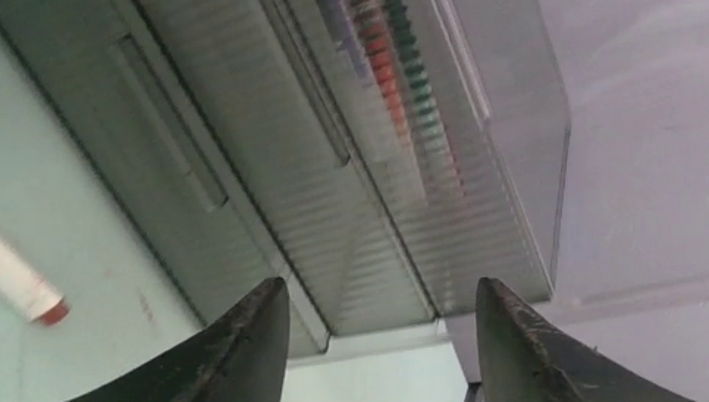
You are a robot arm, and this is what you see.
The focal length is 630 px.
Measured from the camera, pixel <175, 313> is 0.286m away.
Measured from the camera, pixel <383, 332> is 0.274m away.
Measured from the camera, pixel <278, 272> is 0.267m away.
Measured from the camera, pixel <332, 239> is 0.256m away.
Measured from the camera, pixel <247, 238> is 0.261m away.
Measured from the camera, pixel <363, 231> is 0.251m away.
